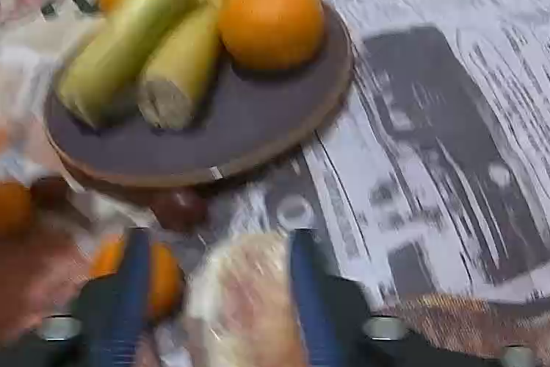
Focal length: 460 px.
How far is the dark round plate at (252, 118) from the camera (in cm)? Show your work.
Physical span ≈ 16.5 cm
Edge pixels: (59, 155), (352, 69)
Apparent span = √((352 − 59)² + (155 − 69)²) = 305 px
Depth = focal length × physical span / apparent span = 460 × 16.5 / 305 = 24.9 cm
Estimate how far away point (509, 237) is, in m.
0.170
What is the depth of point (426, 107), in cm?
22.7
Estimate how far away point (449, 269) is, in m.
0.164
